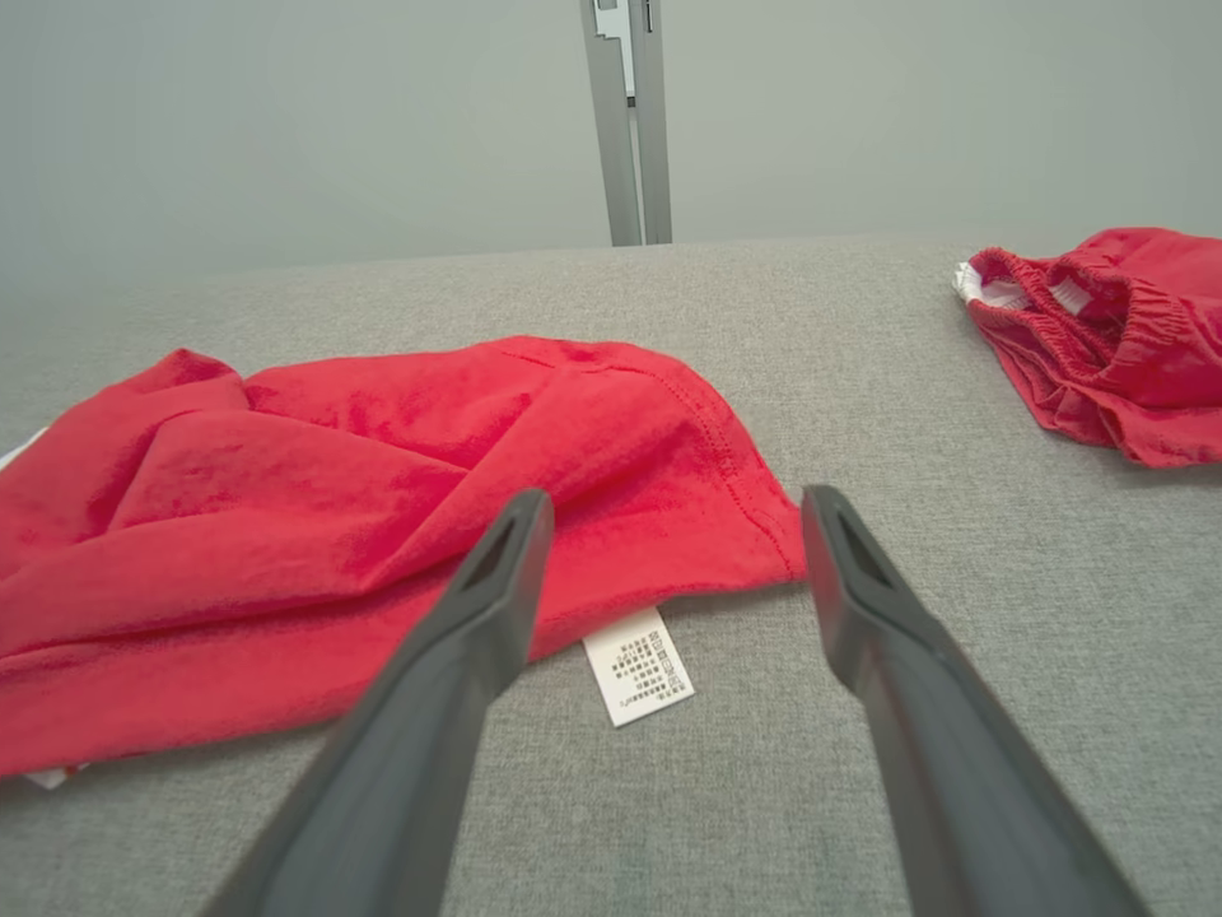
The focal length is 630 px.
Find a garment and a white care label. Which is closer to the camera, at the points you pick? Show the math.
Garment: at (1181, 354), depth ≈ 22.8 cm
White care label: at (644, 683), depth ≈ 19.1 cm
Compare the depths: 19.1 < 22.8
Answer: white care label
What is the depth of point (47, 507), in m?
0.211
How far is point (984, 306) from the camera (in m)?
0.300
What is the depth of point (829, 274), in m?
0.386
